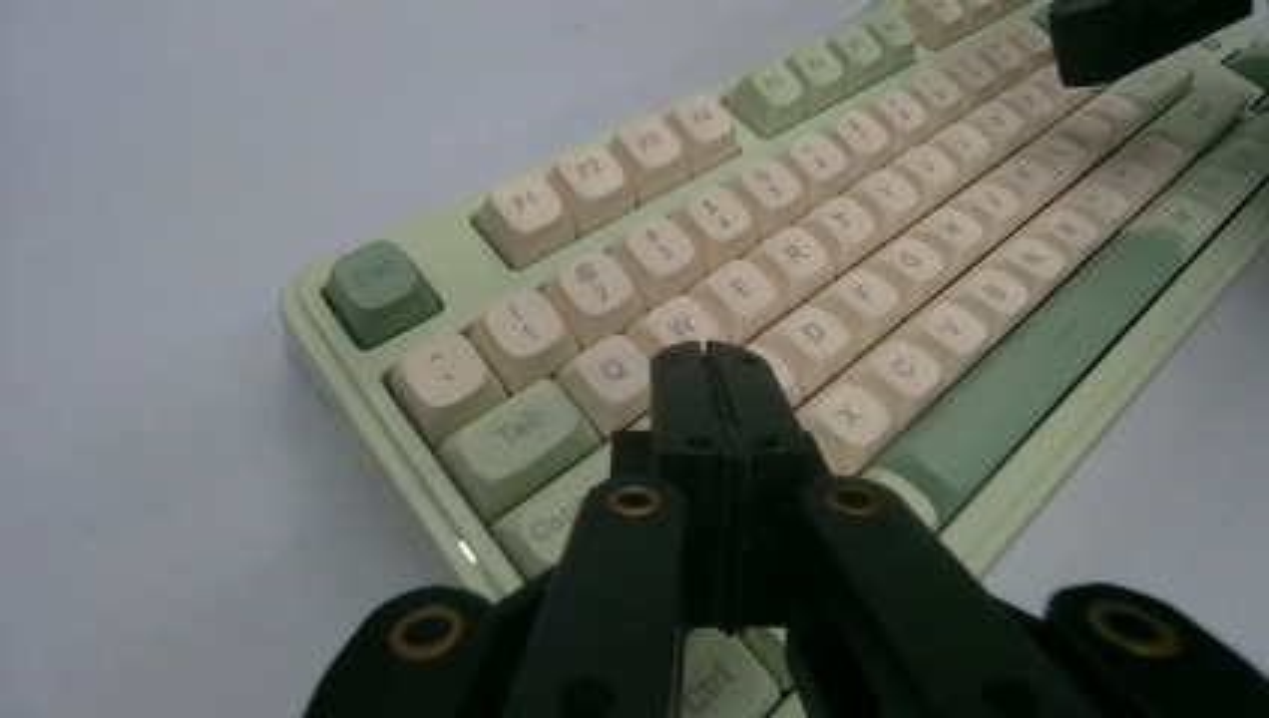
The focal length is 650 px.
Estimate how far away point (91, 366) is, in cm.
16.0
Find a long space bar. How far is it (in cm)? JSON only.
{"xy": [944, 456], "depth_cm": 13.3}
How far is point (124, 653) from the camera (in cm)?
12.5
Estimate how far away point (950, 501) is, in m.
0.128
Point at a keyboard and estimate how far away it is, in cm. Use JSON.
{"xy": [959, 231], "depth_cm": 16.8}
